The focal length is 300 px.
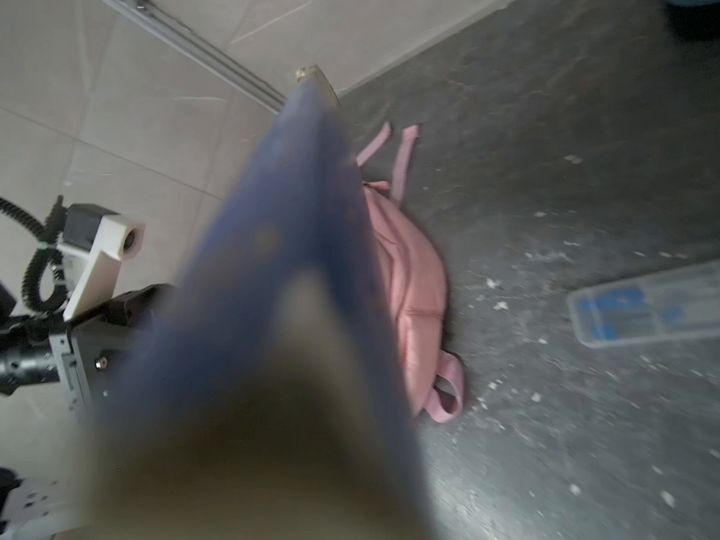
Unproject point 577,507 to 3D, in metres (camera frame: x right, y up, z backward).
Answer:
(0.160, -0.165, -0.238)

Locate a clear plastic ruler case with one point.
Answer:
[681, 303]

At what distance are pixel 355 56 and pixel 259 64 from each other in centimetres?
25.5

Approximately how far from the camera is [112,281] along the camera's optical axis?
0.251 meters

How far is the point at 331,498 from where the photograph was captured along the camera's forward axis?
66 millimetres

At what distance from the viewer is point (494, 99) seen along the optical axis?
1.236ft

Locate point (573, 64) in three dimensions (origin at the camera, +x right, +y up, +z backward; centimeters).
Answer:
(21.1, 19.1, -31.8)

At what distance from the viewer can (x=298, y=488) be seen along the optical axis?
7.4 cm

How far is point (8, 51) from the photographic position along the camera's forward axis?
0.507 m

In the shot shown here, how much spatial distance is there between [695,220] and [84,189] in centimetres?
90.0

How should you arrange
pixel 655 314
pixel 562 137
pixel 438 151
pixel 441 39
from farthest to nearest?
pixel 441 39 → pixel 438 151 → pixel 562 137 → pixel 655 314

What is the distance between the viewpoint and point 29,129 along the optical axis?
1.757 ft

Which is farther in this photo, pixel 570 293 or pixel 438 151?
pixel 438 151

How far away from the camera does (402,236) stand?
384 mm

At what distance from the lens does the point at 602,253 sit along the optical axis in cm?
26.5

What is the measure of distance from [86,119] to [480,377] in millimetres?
832

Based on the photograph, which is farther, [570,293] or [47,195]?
[47,195]

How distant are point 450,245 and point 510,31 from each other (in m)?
0.257

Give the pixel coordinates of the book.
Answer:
[274,257]
